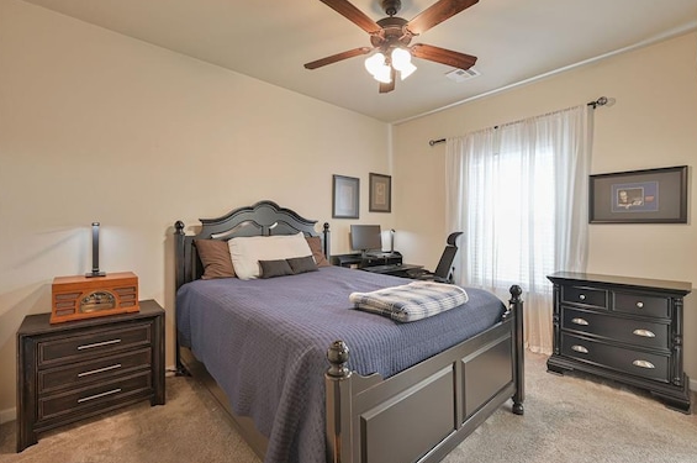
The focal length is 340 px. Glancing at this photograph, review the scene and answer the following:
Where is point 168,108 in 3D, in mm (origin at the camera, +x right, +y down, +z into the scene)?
(-1570, -1081, 2994)

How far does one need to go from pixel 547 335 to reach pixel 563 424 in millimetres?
1351

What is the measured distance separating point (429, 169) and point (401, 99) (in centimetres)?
99

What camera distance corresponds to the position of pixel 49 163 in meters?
2.47

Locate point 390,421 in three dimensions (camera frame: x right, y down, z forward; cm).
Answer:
(18, 79, 139)

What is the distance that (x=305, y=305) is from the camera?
193 cm

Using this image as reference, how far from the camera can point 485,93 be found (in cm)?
375

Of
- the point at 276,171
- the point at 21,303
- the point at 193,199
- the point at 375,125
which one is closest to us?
the point at 21,303

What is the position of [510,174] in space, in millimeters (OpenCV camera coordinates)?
(1749, -613, 3585)

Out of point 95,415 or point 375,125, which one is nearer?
point 95,415

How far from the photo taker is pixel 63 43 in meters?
2.53

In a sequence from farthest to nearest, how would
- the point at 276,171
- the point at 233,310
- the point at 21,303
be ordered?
the point at 276,171 > the point at 21,303 > the point at 233,310

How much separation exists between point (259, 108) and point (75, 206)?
1.85 metres

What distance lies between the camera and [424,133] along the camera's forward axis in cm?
452

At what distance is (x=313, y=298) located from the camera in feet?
7.01

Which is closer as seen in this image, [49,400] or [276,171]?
[49,400]

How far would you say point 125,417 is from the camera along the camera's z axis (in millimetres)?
2268

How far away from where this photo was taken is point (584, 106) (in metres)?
3.05

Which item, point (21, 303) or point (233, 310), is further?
point (21, 303)

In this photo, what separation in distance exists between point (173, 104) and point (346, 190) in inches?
82.4

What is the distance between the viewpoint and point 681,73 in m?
2.55

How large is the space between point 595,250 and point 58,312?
417 cm

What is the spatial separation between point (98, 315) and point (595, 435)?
3.22m
